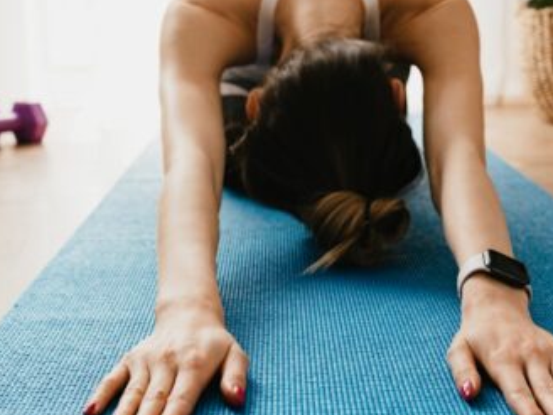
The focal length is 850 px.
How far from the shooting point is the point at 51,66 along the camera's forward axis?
3.50m

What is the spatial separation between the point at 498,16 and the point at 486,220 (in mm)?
2452

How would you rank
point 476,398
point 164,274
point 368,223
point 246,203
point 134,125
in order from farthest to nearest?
point 134,125 → point 246,203 → point 368,223 → point 164,274 → point 476,398

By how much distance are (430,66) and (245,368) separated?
770 mm

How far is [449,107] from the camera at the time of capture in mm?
1495

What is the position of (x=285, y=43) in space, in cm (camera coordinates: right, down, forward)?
(2, -32, 165)

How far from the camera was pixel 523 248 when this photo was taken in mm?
1638

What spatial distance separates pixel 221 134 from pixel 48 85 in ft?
7.34

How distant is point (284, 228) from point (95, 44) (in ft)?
6.39

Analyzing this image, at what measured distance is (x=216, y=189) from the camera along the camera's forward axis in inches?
54.7

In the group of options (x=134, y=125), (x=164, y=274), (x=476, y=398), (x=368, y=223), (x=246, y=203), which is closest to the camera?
(x=476, y=398)

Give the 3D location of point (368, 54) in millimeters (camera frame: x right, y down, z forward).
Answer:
(152, -252, 1397)

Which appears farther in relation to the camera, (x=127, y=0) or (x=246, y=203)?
(x=127, y=0)

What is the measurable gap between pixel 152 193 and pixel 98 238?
0.40 metres

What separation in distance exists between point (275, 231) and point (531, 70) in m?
1.73

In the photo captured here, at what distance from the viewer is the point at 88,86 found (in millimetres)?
3524

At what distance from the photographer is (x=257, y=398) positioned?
1.06 m

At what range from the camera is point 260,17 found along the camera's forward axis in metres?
1.69

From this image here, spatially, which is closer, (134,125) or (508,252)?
(508,252)

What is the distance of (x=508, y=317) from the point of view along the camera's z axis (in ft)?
3.74

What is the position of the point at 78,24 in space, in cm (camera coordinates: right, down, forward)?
(-83, -77, 359)

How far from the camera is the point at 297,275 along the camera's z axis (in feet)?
4.94

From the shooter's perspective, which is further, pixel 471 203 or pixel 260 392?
pixel 471 203
